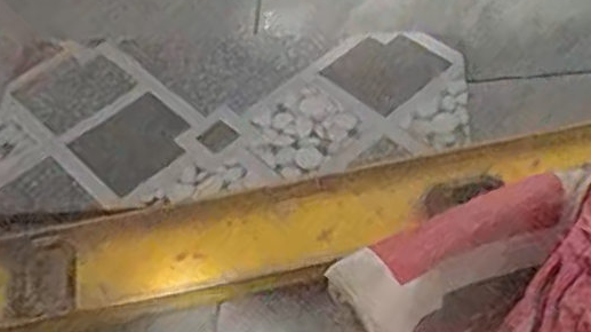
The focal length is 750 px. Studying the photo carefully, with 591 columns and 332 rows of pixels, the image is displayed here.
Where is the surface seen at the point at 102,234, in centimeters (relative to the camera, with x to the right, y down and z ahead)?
(-10.0, 3.7, 41.4)

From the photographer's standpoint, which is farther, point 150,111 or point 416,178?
point 150,111

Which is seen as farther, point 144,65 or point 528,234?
point 144,65

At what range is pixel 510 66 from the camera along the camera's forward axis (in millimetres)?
458

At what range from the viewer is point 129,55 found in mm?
527

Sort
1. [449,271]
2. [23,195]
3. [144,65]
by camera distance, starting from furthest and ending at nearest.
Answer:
[144,65] > [23,195] > [449,271]

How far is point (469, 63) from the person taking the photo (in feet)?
1.519

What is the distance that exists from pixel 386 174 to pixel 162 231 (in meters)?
0.123

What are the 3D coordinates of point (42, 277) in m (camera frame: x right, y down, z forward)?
(-0.126, 0.057, 0.400)

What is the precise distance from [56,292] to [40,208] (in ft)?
0.239

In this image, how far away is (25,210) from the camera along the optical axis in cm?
45.2

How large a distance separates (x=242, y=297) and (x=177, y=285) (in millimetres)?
34

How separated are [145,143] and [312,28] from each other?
0.141 meters

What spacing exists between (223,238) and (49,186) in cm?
12.3

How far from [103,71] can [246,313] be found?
0.714ft

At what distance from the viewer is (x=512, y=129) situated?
0.406 metres

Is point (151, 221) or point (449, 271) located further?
point (151, 221)

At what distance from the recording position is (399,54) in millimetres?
477

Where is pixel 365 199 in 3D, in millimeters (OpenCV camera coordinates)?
(37, 18, 394)

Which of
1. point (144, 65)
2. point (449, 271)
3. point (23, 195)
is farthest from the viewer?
point (144, 65)

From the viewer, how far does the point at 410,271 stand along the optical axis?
283mm

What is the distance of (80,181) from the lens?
45.7cm

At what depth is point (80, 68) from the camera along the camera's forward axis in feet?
1.723
